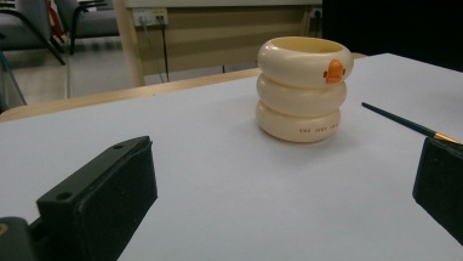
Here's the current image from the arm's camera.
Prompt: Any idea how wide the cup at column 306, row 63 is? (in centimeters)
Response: 9.8

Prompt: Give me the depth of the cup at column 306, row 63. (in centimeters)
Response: 25.1

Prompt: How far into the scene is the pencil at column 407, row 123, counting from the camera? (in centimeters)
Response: 35.3

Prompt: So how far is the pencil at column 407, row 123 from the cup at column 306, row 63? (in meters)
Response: 0.193

